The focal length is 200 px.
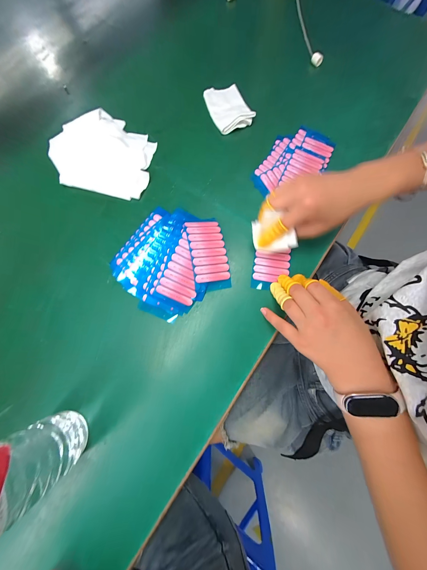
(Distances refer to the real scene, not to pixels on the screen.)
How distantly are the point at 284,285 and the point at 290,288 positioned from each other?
1.7cm

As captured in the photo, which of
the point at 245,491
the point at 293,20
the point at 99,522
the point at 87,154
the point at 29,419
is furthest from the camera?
the point at 245,491

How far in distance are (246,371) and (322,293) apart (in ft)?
0.455

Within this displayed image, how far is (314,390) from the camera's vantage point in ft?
1.164

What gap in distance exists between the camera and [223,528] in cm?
42.0

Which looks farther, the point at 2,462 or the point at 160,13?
the point at 160,13

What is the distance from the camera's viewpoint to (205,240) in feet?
0.943

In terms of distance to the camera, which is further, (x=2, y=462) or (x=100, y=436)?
(x=100, y=436)

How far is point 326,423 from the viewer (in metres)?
0.361

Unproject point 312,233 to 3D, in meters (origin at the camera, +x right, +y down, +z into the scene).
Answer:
(0.128, -0.067, 0.261)

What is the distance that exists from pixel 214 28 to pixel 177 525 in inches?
42.01

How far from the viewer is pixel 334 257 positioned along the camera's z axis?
430 millimetres

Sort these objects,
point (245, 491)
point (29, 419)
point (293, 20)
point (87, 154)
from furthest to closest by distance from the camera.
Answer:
point (245, 491)
point (293, 20)
point (87, 154)
point (29, 419)

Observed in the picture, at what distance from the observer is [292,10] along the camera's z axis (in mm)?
448

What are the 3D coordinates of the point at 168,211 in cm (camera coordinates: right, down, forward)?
(-7.1, -11.6, 31.8)

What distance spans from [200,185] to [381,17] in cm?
51.0

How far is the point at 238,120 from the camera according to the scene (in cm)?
34.1

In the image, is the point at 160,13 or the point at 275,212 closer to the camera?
the point at 275,212

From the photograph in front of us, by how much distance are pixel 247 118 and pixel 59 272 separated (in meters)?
0.390

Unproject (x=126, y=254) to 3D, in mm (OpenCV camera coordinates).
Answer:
(-125, -44, 291)

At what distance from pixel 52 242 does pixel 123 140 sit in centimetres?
20.7

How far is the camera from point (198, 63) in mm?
532

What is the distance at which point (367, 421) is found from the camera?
0.641 feet
